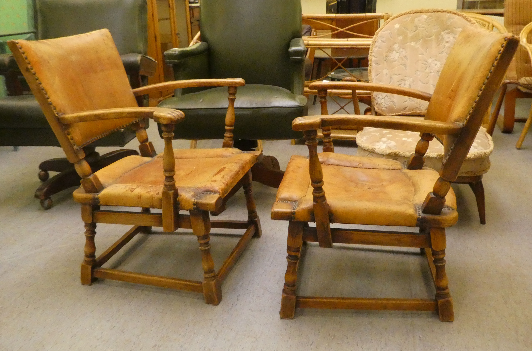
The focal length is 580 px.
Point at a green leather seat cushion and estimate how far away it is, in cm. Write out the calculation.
Position in the image: (248, 113)
Opposite edges: (158, 106), (305, 110)
Size in pixels = √((305 - 158)² + (110 - 106)²) = 147 px
True size ≈ 55.5 cm
Depth = focal length · true size / size in pixels = 580 · 55.5 / 147 = 219.0 cm
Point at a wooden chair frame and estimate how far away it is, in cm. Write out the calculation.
Position in the image: (427, 209)
Opposite edges: (291, 318), (506, 39)
Size in pixels = √((506 - 291)² + (318 - 39)²) = 352 px
True size ≈ 91.6 cm
Depth = focal length · true size / size in pixels = 580 · 91.6 / 352 = 150.9 cm
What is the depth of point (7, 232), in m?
2.146
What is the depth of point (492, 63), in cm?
134.3
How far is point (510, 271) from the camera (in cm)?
180.2
